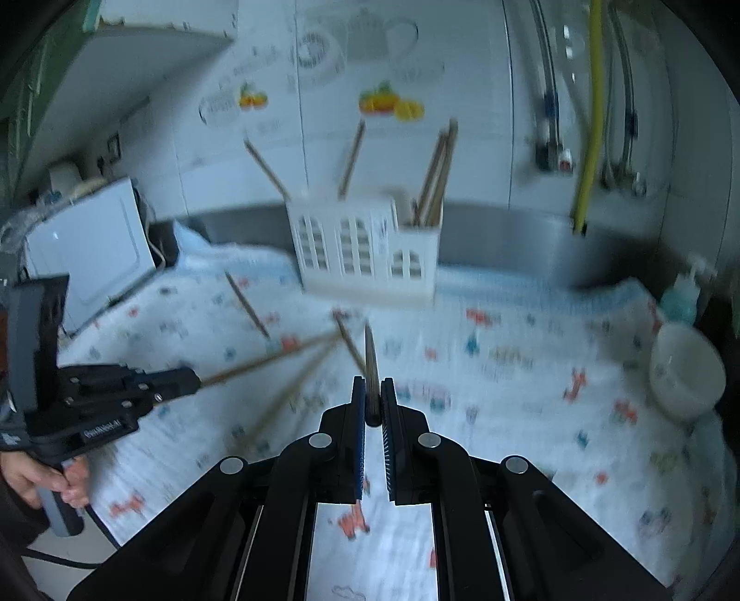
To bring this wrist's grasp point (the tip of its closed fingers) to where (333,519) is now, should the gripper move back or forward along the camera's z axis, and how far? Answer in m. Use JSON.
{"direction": "forward", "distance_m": 0.032}

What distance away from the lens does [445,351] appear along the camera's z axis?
29.7 cm

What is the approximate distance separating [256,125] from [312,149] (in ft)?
0.409

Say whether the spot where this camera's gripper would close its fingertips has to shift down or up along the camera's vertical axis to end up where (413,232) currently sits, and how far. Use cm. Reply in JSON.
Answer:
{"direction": "up", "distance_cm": 12.8}

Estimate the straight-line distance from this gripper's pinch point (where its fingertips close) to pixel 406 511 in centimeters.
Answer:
11.0

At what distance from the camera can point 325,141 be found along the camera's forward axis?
0.394 m

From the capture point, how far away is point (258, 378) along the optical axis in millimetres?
276

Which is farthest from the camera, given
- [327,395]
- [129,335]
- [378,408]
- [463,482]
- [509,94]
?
[129,335]

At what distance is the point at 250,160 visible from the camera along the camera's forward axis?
436 millimetres

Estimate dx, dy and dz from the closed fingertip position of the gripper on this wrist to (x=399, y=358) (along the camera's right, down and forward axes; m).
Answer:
(0.031, 0.009, 0.163)

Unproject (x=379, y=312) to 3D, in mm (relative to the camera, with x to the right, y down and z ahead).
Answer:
(13, -3, 359)

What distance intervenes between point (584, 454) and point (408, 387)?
0.596ft

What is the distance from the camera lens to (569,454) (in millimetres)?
176

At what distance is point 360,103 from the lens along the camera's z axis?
34.5 centimetres

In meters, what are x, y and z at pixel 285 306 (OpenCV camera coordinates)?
(-0.116, -0.011, 0.385)

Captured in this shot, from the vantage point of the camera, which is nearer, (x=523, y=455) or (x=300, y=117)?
(x=523, y=455)

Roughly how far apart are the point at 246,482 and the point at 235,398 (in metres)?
0.220

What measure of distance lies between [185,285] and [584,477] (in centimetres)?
65.2

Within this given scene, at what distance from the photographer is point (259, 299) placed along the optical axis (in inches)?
16.03

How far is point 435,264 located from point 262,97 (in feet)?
1.345

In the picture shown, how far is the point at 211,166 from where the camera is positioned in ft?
1.499

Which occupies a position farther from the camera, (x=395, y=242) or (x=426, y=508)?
(x=395, y=242)

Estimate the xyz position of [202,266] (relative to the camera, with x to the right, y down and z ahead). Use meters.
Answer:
(-0.356, -0.104, 0.531)

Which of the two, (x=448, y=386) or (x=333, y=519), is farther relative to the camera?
(x=448, y=386)

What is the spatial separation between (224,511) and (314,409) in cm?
19.7

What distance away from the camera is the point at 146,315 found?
39.2 cm

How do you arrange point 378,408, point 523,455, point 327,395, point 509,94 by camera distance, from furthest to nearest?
point 509,94 → point 327,395 → point 523,455 → point 378,408
